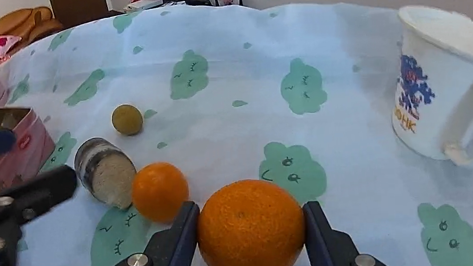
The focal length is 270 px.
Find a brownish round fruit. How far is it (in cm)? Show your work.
Position in the image: (127, 119)
Edges: (127, 104), (127, 135)
Size in pixels = 135 - 104 = 31 px
Physical size ≈ 2.7 cm
Distance = focal length · physical size / size in pixels = 270 · 2.7 / 31 = 23.5 cm
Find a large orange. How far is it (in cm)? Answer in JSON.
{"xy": [250, 231], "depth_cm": 9.7}
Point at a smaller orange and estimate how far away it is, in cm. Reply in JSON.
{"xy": [159, 192], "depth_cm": 14.6}
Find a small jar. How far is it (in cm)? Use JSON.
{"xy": [105, 171], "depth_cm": 15.5}
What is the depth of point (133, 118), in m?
0.222
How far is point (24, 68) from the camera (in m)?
0.340
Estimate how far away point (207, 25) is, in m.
0.293
